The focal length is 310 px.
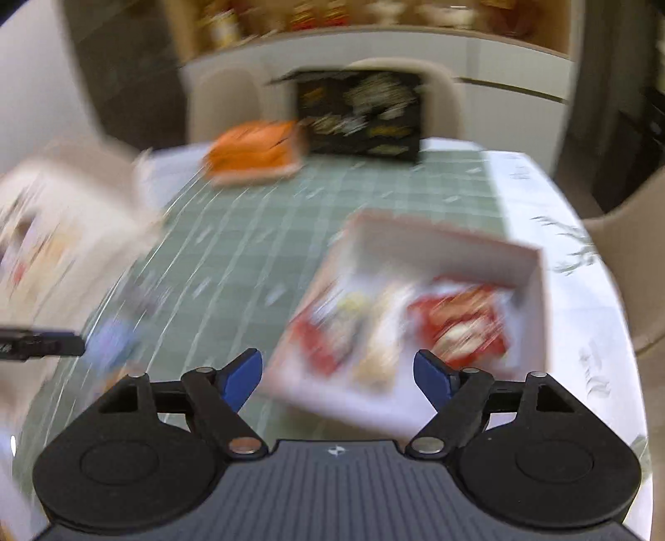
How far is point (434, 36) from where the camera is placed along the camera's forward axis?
0.814 m

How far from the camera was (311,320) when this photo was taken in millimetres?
228

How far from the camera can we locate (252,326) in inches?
11.86

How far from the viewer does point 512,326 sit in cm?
25.6

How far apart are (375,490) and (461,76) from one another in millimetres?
1255

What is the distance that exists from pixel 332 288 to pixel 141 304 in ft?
0.858

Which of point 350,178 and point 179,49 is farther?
point 179,49

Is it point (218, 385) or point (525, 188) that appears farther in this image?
point (525, 188)

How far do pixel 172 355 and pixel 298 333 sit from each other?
0.530 feet

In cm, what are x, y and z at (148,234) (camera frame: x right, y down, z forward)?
(-28.9, -7.0, 41.0)

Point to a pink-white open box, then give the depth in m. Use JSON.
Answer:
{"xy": [536, 291], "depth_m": 0.236}

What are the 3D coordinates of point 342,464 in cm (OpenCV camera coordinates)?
(0.1, 3.4, 5.0)

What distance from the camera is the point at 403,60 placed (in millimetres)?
657

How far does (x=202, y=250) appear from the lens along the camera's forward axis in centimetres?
38.6

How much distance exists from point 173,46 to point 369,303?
4.951ft

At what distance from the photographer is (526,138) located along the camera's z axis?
3.255 ft

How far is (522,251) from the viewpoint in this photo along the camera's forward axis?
0.253m

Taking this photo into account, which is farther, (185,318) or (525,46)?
(525,46)
